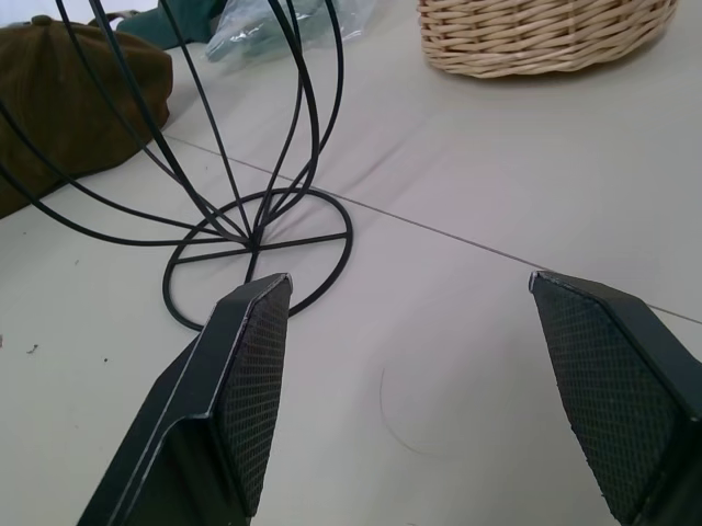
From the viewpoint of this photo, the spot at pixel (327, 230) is 27.1 centimetres away.
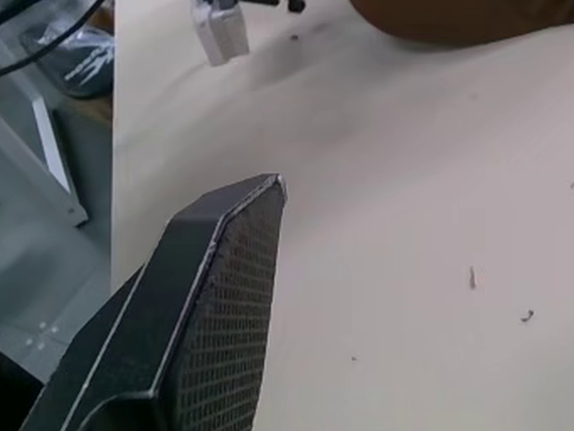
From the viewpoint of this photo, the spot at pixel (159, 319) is 6.7 centimetres away.
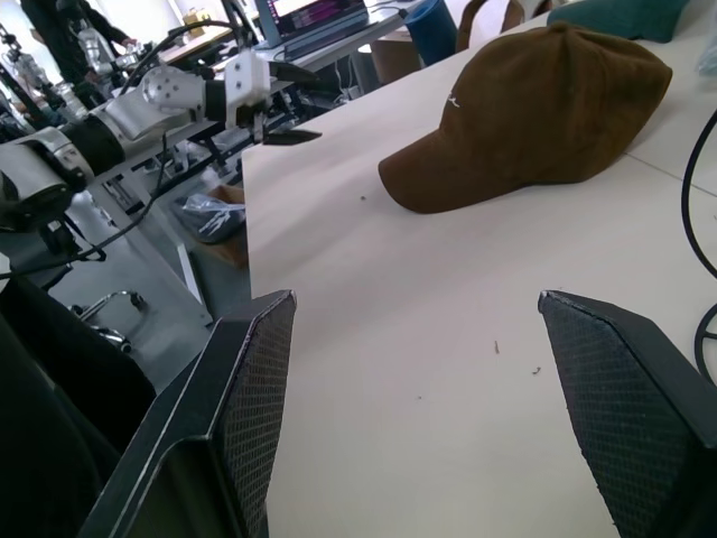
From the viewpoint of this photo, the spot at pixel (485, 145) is 43.2 centimetres away.
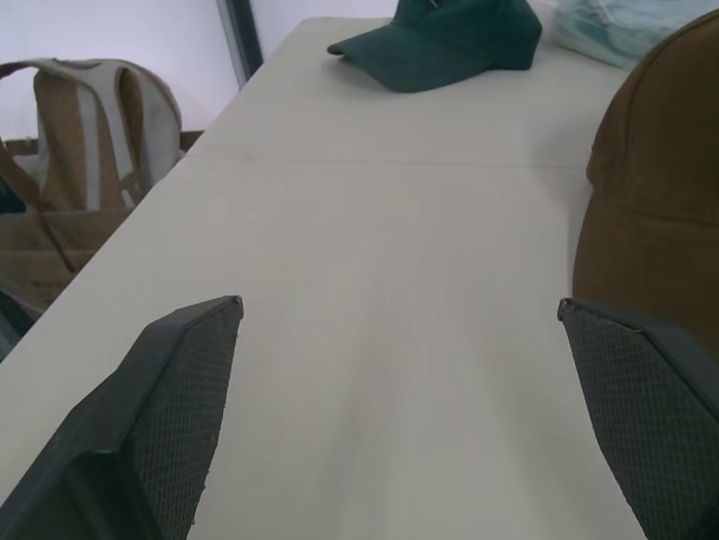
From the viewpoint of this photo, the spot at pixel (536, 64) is 51.3 centimetres away.
